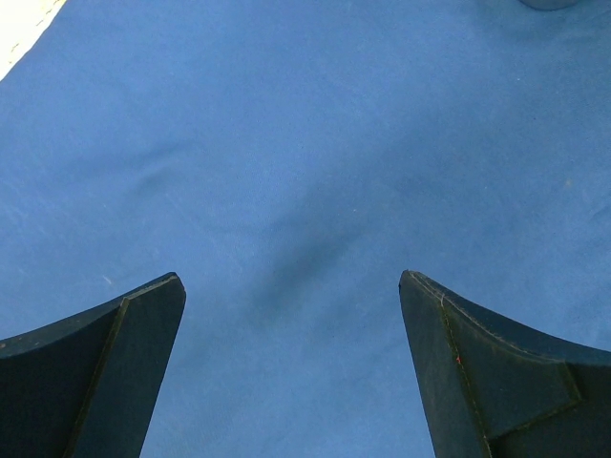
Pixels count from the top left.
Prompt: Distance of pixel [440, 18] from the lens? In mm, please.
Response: 204 millimeters

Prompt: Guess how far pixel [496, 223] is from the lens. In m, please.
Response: 0.21 meters

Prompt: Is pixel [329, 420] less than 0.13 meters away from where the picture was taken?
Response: no

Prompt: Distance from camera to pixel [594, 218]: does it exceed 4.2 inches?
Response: yes

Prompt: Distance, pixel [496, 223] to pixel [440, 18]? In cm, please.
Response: 12 centimeters

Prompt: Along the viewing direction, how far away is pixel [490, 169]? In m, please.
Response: 0.21 meters

